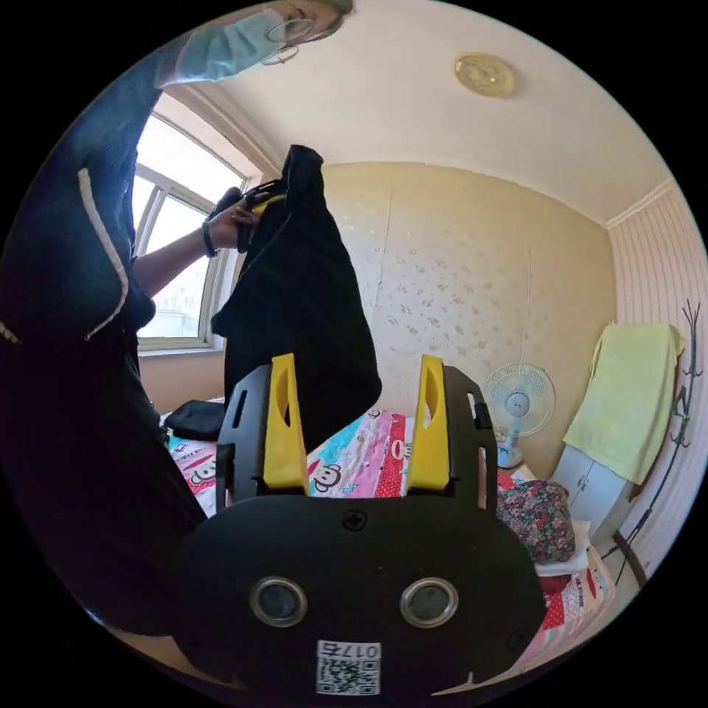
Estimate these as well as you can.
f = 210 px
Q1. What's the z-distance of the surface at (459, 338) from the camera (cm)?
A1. About 136.3cm from the camera.

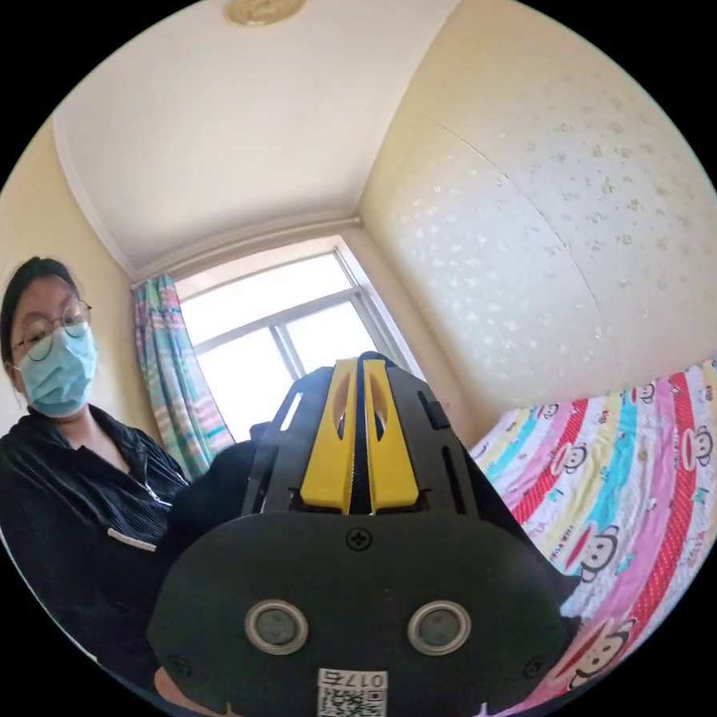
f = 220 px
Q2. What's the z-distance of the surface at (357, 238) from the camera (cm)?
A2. About 221.7cm from the camera.

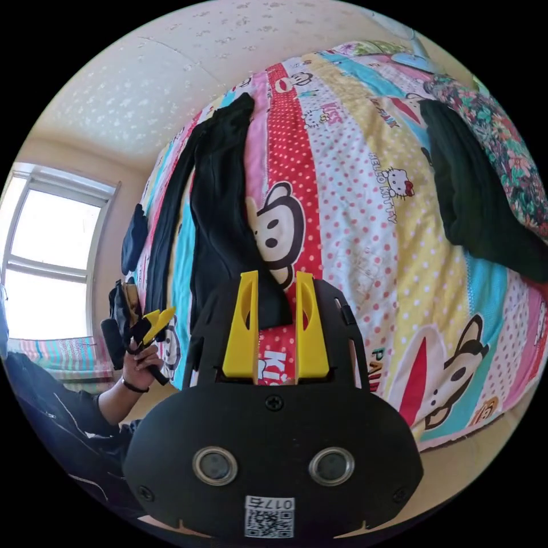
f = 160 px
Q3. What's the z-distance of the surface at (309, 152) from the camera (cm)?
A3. About 22.3cm from the camera.

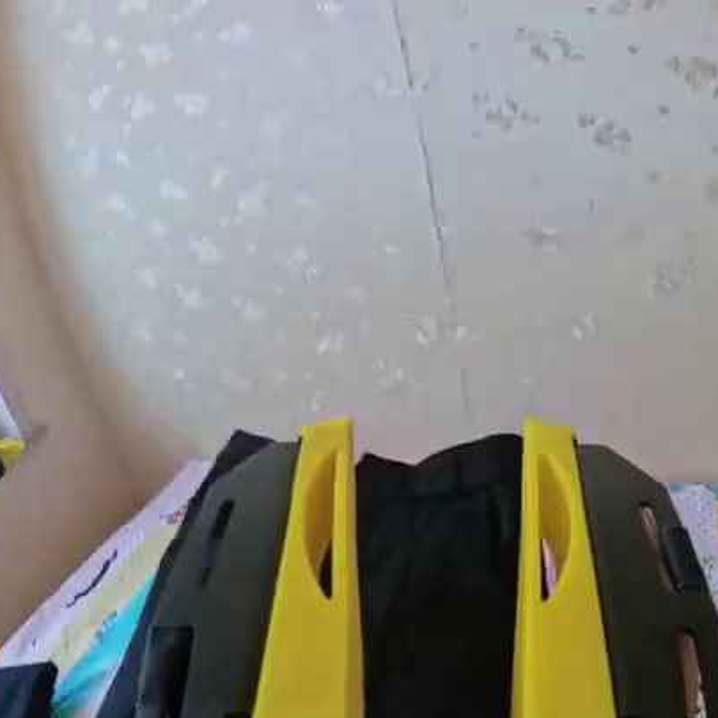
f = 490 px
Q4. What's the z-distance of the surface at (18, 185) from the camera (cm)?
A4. About 139.3cm from the camera.

